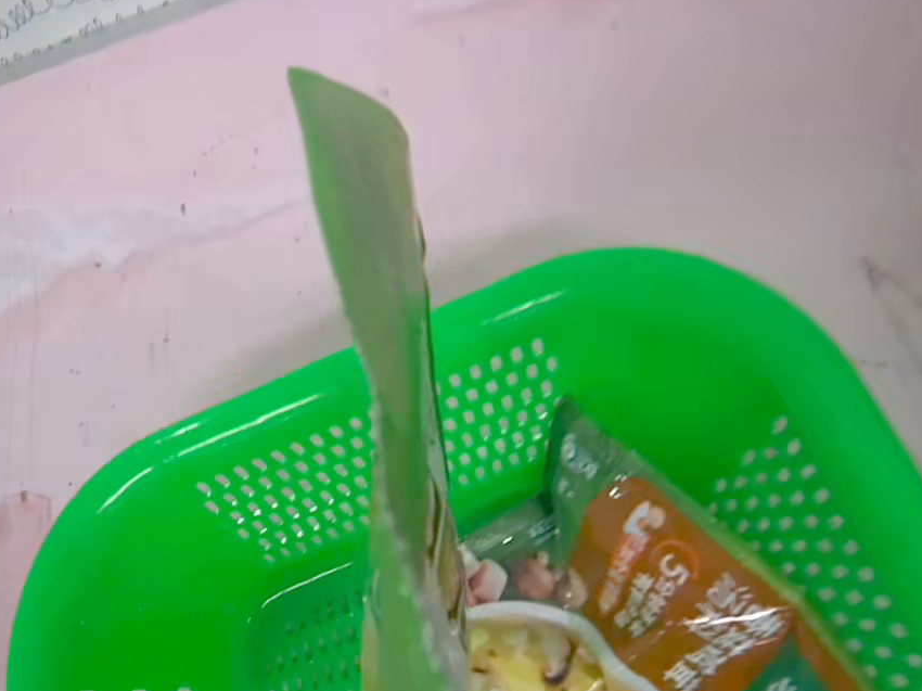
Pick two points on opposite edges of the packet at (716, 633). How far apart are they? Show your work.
Physical size ≈ 5.4 cm
Endpoints: (653, 684), (784, 580)
Apparent size = √((784 − 653)² + (684 − 580)²) = 167 px
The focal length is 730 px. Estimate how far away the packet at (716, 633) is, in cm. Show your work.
Depth = focal length × physical size ÷ apparent size = 730 × 5.4 ÷ 167 = 23.6 cm
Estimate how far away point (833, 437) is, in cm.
19.3
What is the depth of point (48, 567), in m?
0.241
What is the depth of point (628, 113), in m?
0.354
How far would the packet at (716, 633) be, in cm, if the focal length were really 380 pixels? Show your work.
Depth = focal length × physical size ÷ apparent size = 380 × 5.4 ÷ 167 = 12.3 cm
